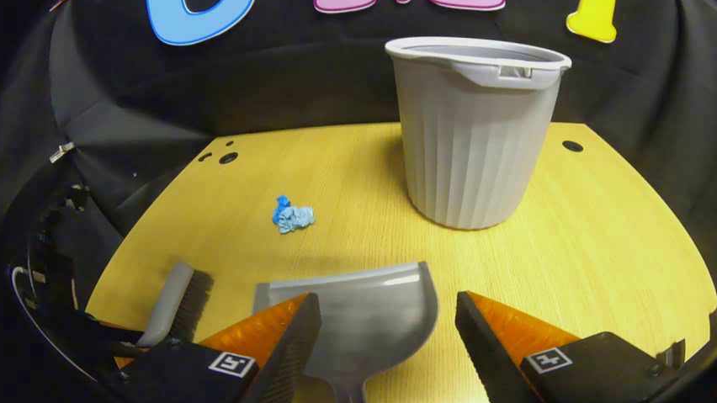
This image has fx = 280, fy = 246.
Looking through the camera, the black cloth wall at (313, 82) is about 0.53 m away.
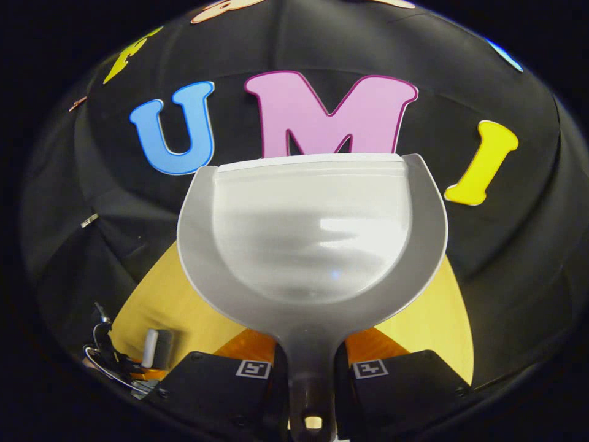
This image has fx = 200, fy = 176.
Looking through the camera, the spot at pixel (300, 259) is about 0.15 m away.
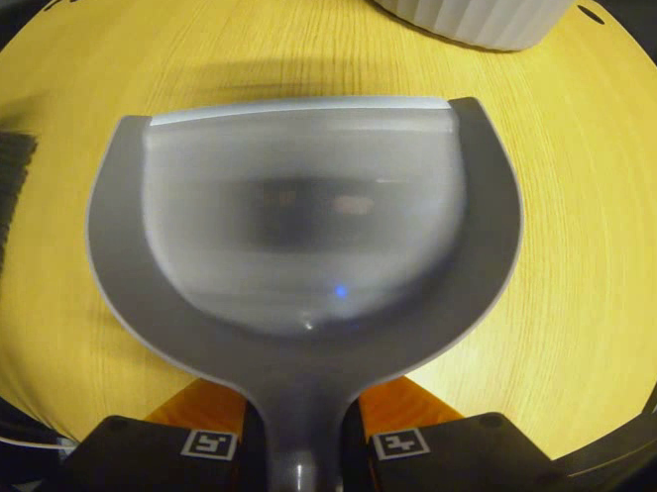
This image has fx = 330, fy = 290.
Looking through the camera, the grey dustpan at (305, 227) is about 0.15 m away.
